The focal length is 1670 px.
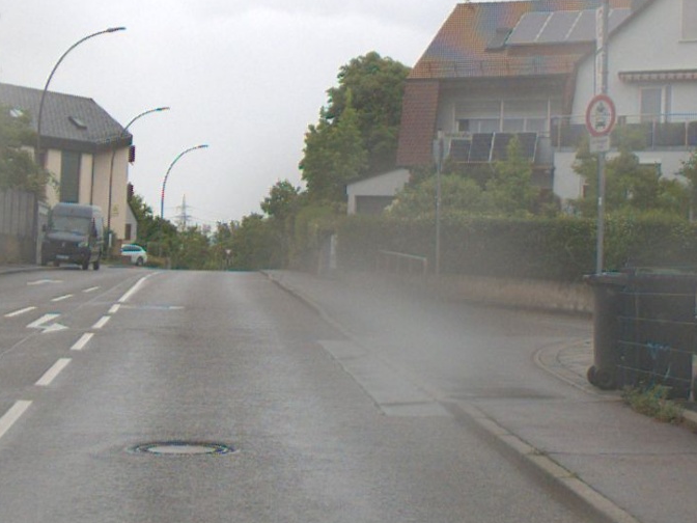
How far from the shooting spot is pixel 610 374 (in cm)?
1588

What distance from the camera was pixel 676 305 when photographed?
43.3 ft

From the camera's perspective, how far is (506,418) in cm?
1271

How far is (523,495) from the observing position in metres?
9.78

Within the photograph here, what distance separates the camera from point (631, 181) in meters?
46.6

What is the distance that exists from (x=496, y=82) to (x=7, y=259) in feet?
65.2

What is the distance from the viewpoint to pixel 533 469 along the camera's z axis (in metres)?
10.7

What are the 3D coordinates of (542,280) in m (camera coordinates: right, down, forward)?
(4.47, 0.41, 39.10)

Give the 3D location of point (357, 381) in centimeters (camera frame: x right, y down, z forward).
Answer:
(8, 111, 1638)

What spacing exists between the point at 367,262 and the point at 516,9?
82.7 ft

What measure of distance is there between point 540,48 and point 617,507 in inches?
2183

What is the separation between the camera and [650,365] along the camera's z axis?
1393 cm

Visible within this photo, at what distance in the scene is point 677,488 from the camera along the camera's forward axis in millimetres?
9409

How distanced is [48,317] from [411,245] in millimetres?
15854

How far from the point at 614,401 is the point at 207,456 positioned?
4.27m

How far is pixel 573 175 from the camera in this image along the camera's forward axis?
187 ft

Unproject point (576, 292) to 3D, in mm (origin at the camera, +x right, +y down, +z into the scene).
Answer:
(5172, 652, 38716)

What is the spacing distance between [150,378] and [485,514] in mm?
7958
